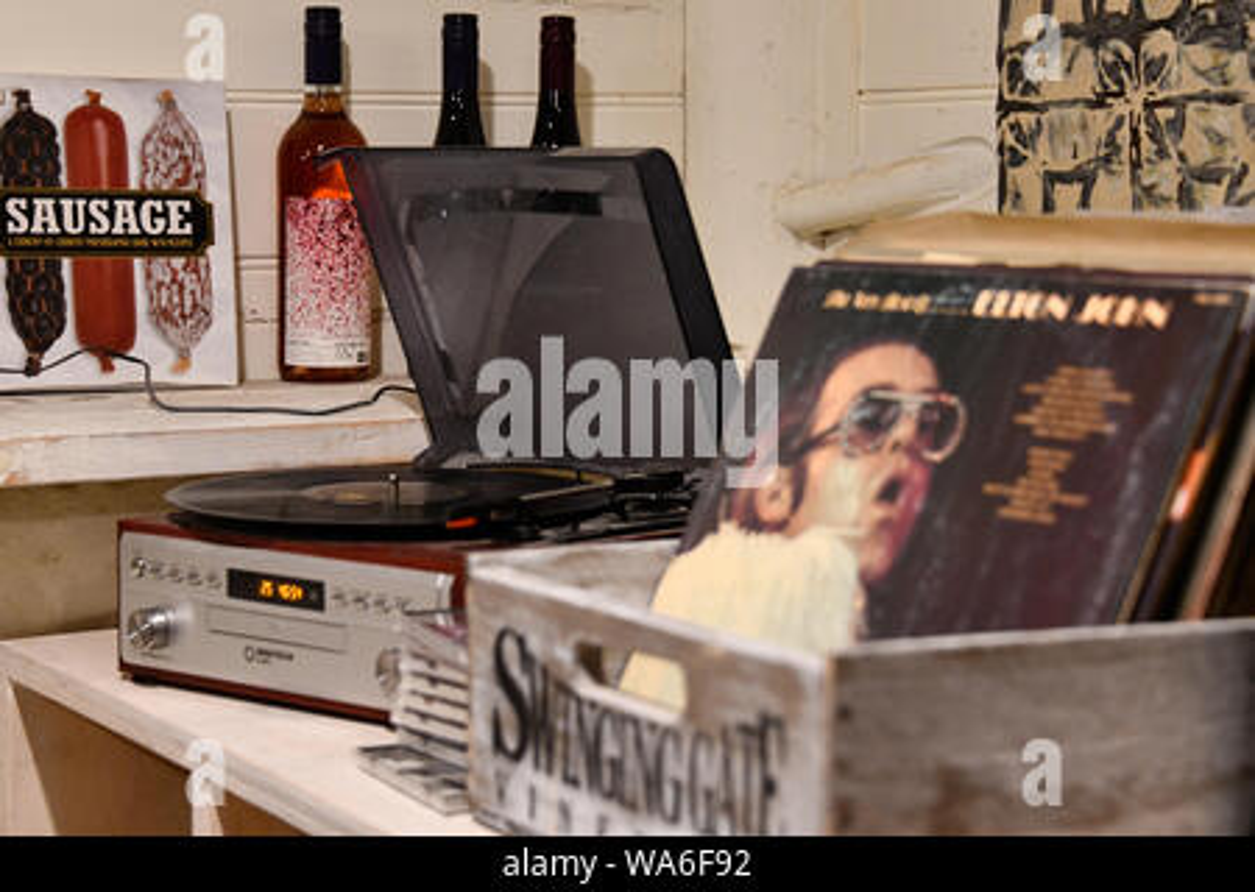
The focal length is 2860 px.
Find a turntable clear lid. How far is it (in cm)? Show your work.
Pixel: (539, 285)
Endpoints: (330, 157), (729, 394)
Apparent size = √((729 − 330)² + (394 − 157)²) = 464 px
Actual size ≈ 32.7 cm
Depth = focal length × actual size / apparent size = 2860 × 32.7 / 464 = 201.6 cm
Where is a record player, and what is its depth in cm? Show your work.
Pixel: (453, 500)
Endpoints: (191, 684), (681, 188)
Apparent size = √((681 − 191)² + (684 − 188)²) = 697 px
Actual size ≈ 47.1 cm
Depth = focal length × actual size / apparent size = 2860 × 47.1 / 697 = 193.3 cm
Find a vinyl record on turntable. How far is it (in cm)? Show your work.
Pixel: (391, 500)
Endpoints: (168, 500), (609, 489)
Apparent size = √((609 − 168)² + (500 − 489)²) = 441 px
Actual size ≈ 29.4 cm
Depth = focal length × actual size / apparent size = 2860 × 29.4 / 441 = 190.7 cm
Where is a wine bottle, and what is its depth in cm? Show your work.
Pixel: (556, 87)
Endpoints: (556, 146), (559, 18)
Apparent size = √((559 − 556)² + (146 − 18)²) = 128 px
Actual size ≈ 10.6 cm
Depth = focal length × actual size / apparent size = 2860 × 10.6 / 128 = 236.8 cm
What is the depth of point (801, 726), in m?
1.392
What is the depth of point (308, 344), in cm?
225.9
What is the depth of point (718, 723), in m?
1.434
